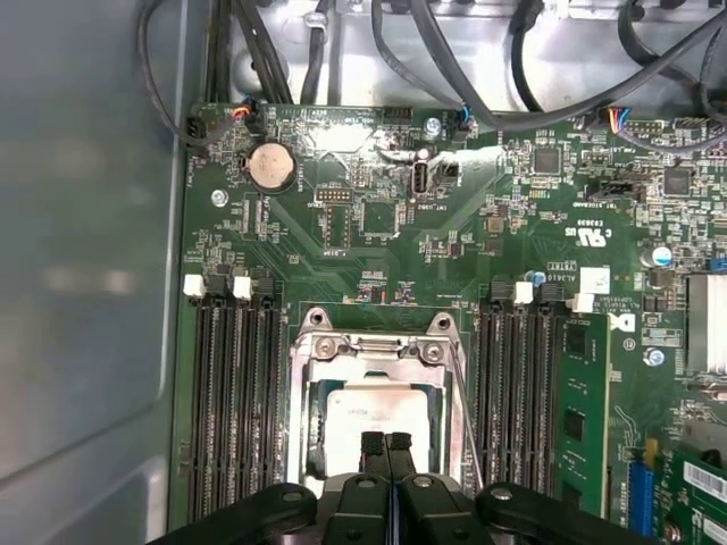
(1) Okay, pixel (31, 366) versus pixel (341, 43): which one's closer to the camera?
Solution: pixel (31, 366)
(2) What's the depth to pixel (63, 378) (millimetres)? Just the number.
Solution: 132
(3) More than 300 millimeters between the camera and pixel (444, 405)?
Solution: No
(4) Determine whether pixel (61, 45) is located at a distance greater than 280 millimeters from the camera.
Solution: No
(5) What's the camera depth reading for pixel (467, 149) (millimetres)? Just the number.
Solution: 202
